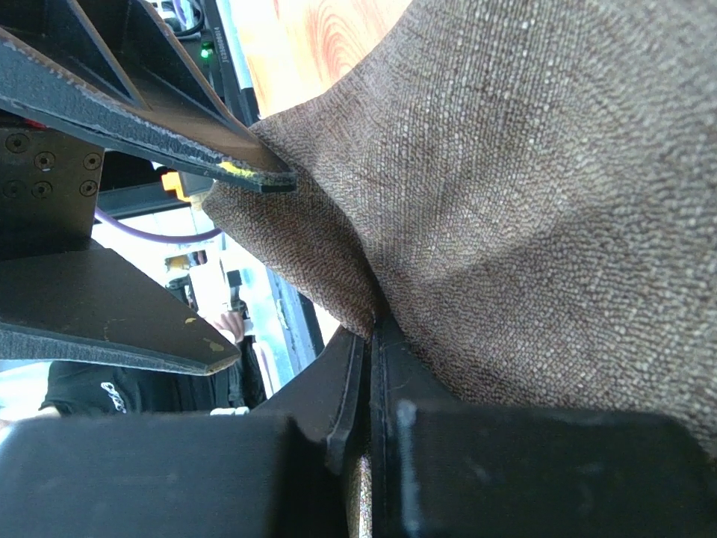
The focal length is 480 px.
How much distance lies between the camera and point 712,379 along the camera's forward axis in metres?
0.062

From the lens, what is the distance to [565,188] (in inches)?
3.11

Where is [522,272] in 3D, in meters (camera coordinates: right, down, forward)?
(0.032, 0.001, 0.092)

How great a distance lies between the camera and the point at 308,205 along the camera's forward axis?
133 millimetres

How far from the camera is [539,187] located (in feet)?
0.278

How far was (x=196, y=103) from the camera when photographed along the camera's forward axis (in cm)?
13.3

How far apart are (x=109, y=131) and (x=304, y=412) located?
76 mm

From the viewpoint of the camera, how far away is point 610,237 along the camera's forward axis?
7.2cm

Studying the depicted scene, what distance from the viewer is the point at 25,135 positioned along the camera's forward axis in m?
0.144

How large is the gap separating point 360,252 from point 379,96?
0.044m

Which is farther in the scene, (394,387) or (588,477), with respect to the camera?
(394,387)

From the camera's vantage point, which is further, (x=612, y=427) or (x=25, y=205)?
(x=25, y=205)

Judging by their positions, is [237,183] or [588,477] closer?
[588,477]

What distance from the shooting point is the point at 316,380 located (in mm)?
91

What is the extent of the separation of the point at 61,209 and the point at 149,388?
0.949 m

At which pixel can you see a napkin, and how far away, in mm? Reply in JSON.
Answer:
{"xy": [592, 224], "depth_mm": 75}

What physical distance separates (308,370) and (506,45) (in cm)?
7.1

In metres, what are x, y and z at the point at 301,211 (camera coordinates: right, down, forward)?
(-0.016, -0.016, 0.133)
